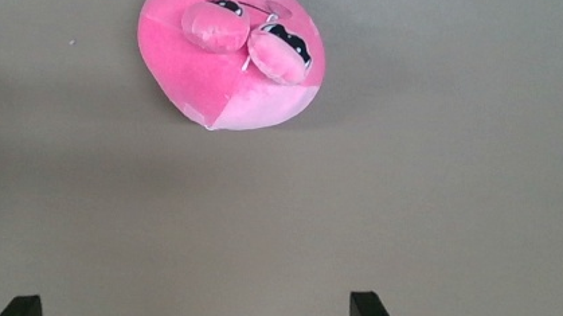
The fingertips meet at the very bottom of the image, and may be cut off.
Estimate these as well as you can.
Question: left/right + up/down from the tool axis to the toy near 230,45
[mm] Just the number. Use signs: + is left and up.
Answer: (-12, 85)

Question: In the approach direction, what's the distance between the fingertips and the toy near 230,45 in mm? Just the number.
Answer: 265

